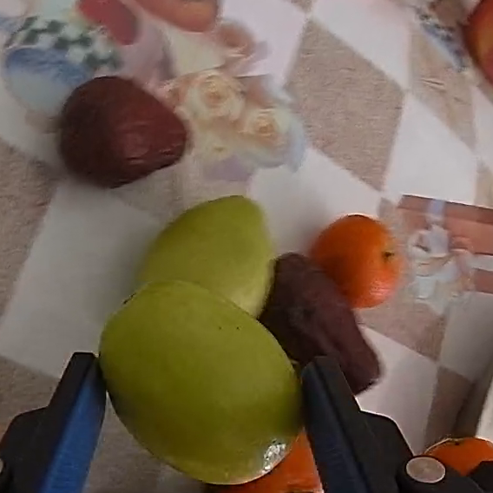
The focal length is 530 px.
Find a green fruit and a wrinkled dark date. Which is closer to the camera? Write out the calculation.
Green fruit: at (205, 388), depth ≈ 10.1 cm
Wrinkled dark date: at (118, 134), depth ≈ 14.9 cm
Compare the depths: 10.1 < 14.9
Closer to the camera: green fruit
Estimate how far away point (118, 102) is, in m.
0.150
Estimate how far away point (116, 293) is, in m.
0.167
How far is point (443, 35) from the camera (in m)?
0.300
